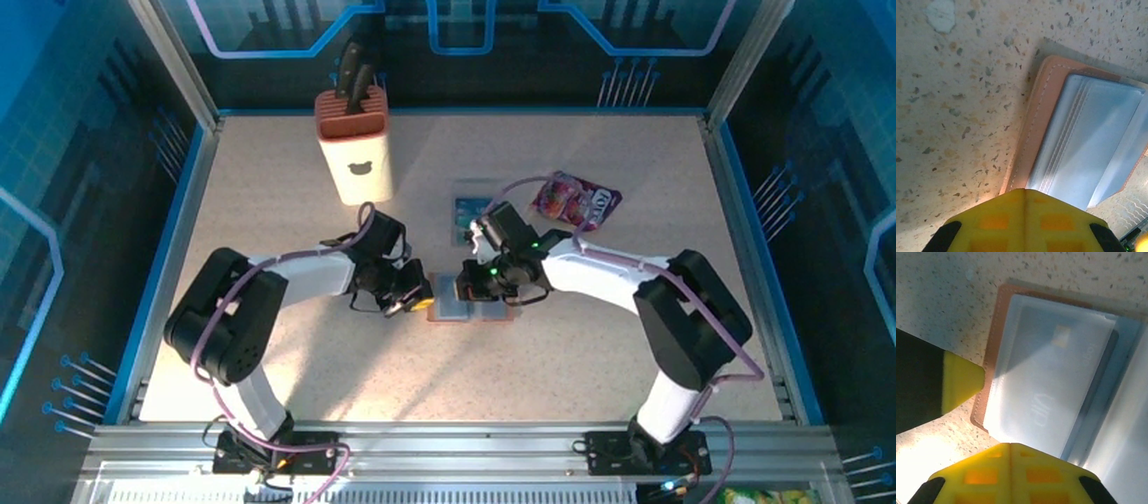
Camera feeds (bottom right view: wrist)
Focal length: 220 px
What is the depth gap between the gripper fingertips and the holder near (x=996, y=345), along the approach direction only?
2.7 in

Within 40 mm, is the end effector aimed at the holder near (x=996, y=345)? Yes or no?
yes

